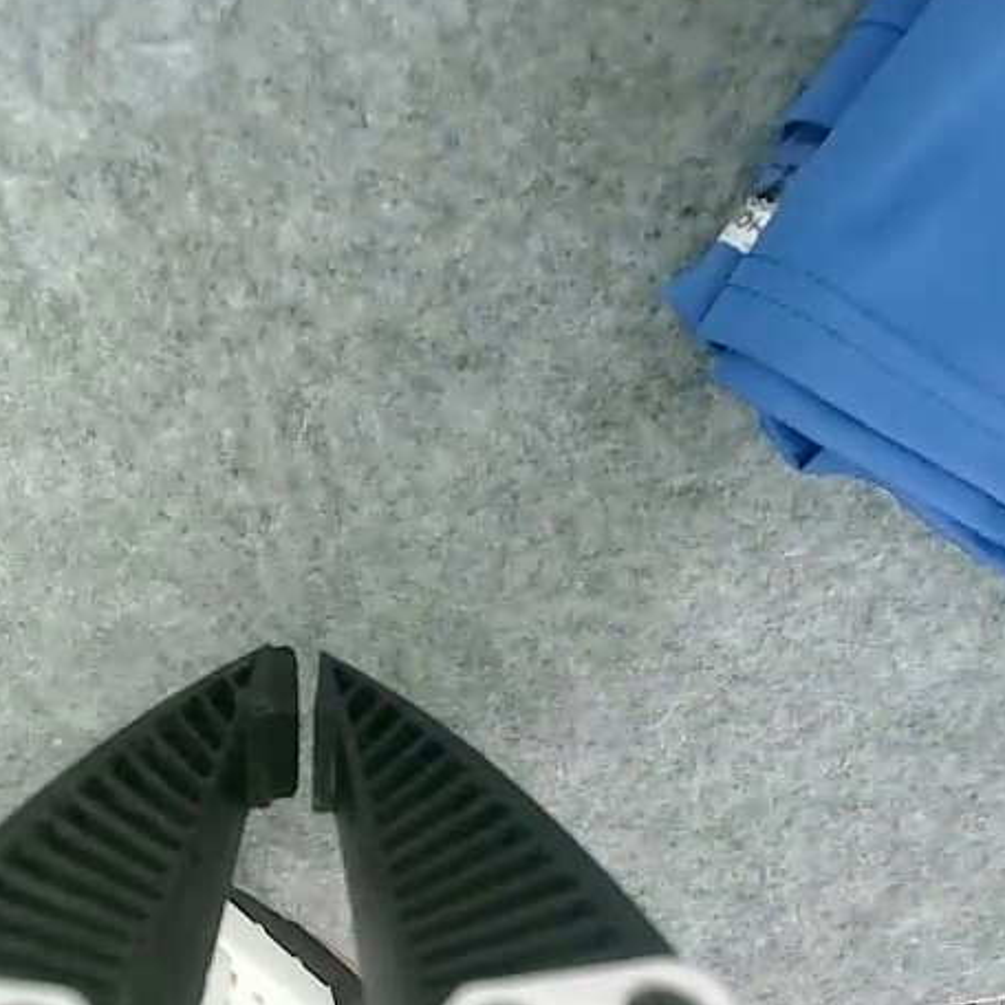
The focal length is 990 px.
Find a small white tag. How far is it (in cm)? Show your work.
Location: (743, 234)
Edge pixels: (734, 245), (765, 199)
Apparent span = sqrt((765 - 734)^2 + (245 - 199)^2) = 55 px
Physical span ≈ 1.0 cm
Distance from the camera = focal length * physical span / apparent span = 990 * 1.0 / 55 = 18.0 cm
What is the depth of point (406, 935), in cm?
8.7
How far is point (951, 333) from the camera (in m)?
0.188
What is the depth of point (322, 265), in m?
0.209
